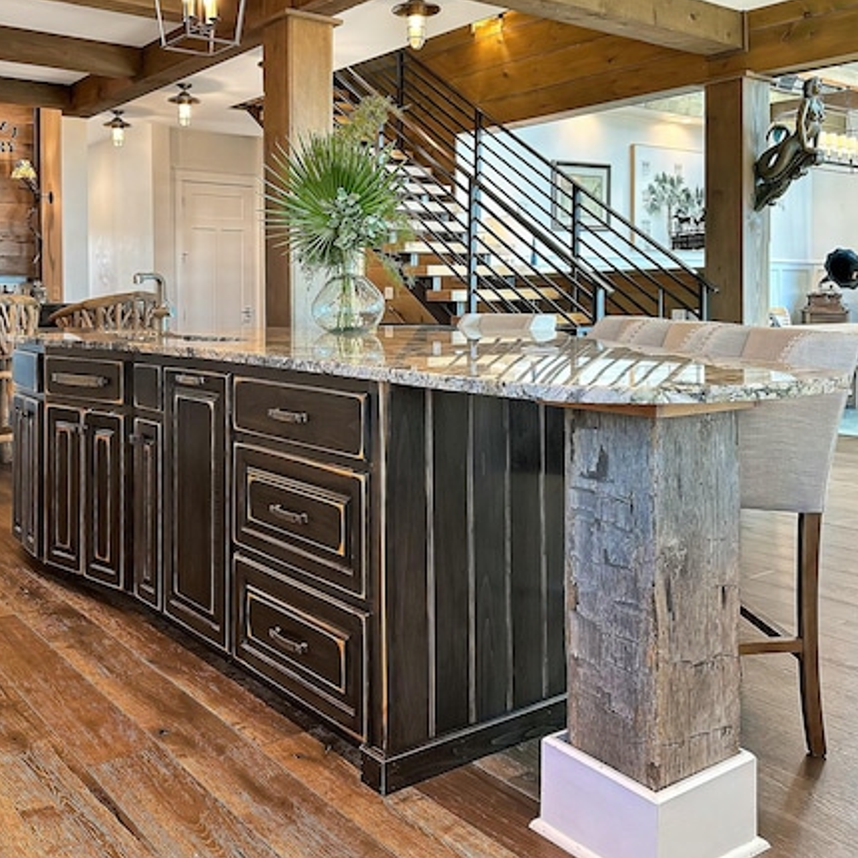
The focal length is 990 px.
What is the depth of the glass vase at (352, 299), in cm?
307.8
